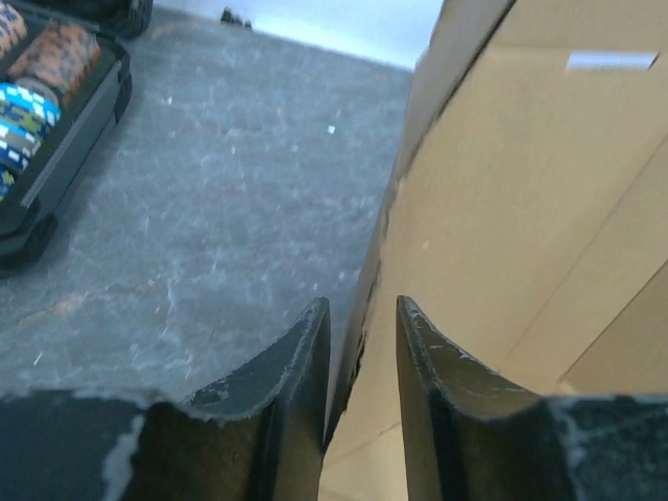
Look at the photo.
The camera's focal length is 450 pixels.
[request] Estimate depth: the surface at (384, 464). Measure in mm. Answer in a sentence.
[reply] The estimated depth of the surface at (384, 464) from the camera is 293 mm.
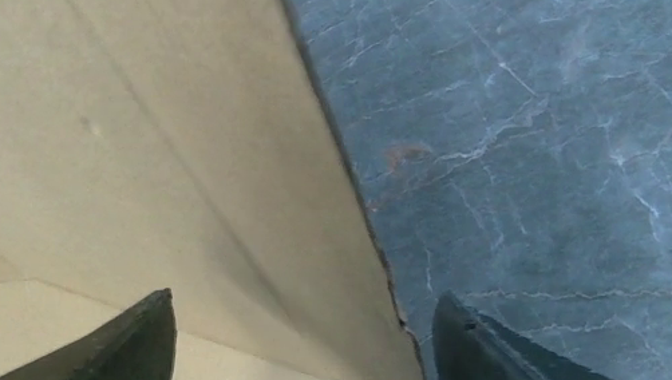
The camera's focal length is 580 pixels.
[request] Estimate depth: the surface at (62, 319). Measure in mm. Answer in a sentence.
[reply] The estimated depth of the surface at (62, 319) from the camera is 267 mm.
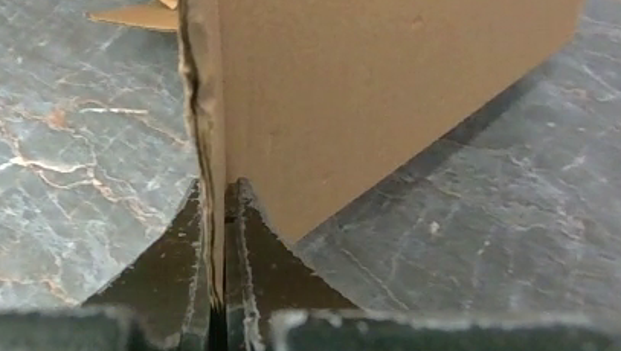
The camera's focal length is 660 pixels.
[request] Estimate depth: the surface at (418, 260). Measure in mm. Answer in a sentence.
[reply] The estimated depth of the surface at (418, 260) from the camera is 268 mm.
